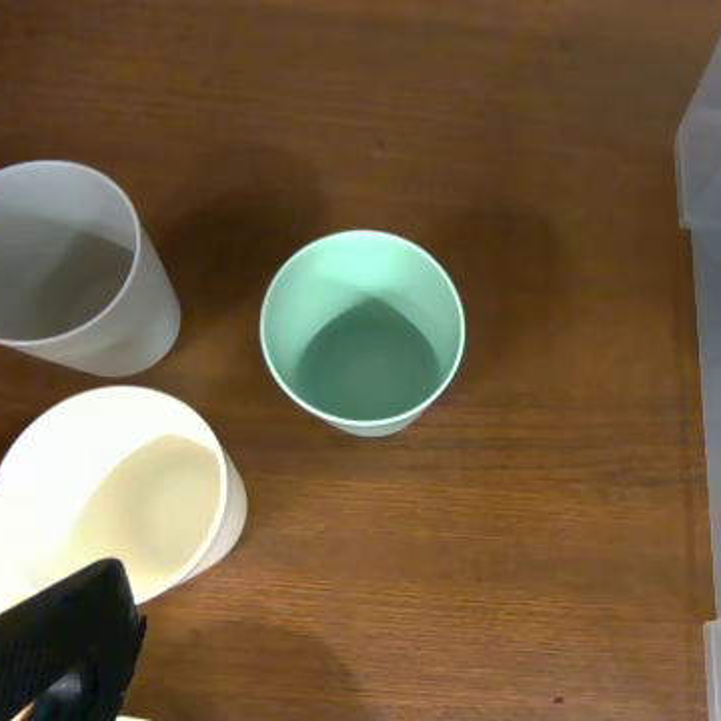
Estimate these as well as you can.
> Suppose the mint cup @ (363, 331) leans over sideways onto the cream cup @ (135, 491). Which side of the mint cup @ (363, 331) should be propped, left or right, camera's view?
left
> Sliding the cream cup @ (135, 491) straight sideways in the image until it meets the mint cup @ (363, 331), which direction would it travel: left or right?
right
